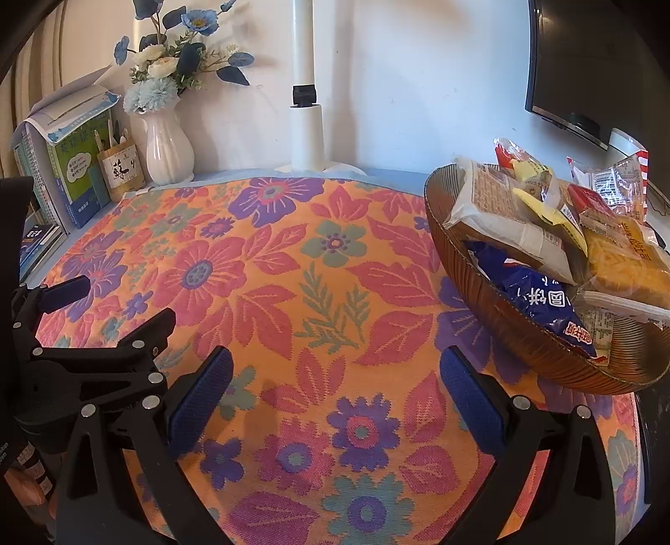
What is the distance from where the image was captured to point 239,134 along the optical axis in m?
0.396

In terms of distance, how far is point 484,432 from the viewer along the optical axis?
6.5 centimetres

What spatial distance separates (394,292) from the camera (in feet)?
0.645

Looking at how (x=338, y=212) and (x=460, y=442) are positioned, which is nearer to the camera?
(x=460, y=442)

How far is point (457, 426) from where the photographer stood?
0.122m

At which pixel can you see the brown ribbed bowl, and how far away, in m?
[545, 348], 0.087 m

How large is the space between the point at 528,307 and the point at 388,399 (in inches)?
3.76

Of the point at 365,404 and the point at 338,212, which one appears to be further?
the point at 338,212

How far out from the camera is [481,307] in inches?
4.69

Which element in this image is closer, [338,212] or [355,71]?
[338,212]

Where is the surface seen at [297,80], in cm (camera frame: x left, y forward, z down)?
(5.1, 27.5, -26.5)

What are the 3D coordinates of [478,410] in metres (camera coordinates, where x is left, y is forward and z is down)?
(-0.049, 0.071, 0.046)

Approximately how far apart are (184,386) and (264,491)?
83 mm

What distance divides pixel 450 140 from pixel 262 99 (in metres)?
0.321

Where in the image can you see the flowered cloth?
[268, 302]

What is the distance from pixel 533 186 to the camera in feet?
0.422

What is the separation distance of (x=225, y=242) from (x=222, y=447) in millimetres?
194

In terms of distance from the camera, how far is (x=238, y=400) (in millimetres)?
139

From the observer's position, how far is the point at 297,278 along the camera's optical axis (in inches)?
8.26
